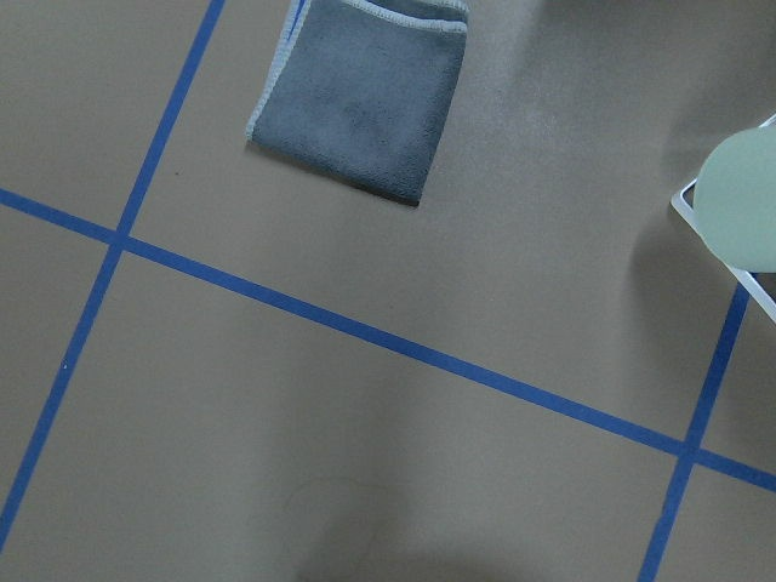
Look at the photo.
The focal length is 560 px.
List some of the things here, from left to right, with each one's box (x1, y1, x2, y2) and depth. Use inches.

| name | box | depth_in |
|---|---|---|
| gray cloth | [246, 0, 468, 205] | 14.6 |
| white rack | [672, 114, 776, 323] | 14.0 |
| light green plate | [694, 127, 776, 272] | 10.9 |

